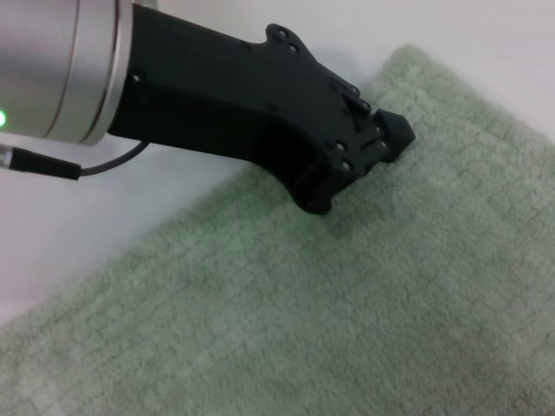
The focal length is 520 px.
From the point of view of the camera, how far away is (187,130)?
0.182m

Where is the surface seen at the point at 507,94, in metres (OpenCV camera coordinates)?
(0.112, -0.057, 0.264)

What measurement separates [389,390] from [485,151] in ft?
0.389

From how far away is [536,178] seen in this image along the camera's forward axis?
0.236 meters

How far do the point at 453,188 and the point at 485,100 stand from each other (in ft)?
0.175

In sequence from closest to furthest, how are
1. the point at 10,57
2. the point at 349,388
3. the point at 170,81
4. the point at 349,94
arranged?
the point at 10,57 → the point at 170,81 → the point at 349,388 → the point at 349,94

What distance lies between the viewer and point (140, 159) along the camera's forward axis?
0.266m

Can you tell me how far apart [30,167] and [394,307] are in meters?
0.151

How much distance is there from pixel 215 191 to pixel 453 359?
12.6 cm

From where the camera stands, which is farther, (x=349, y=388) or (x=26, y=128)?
(x=349, y=388)

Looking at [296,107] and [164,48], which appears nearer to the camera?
[164,48]

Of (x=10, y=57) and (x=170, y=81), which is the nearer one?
(x=10, y=57)

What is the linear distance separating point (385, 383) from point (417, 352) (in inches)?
0.70

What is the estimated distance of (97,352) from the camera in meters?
0.216

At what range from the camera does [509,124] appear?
25.0 cm

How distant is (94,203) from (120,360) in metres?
0.081

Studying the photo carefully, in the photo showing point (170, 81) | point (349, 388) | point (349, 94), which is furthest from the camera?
point (349, 94)

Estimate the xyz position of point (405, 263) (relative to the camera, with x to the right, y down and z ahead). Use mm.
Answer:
(52, 23, 223)

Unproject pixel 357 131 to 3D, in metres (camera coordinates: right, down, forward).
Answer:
(0.032, -0.034, 0.228)

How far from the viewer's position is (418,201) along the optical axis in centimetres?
23.6

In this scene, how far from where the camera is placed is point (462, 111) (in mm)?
257

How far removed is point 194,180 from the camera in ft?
0.841

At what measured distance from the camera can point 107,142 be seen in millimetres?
270
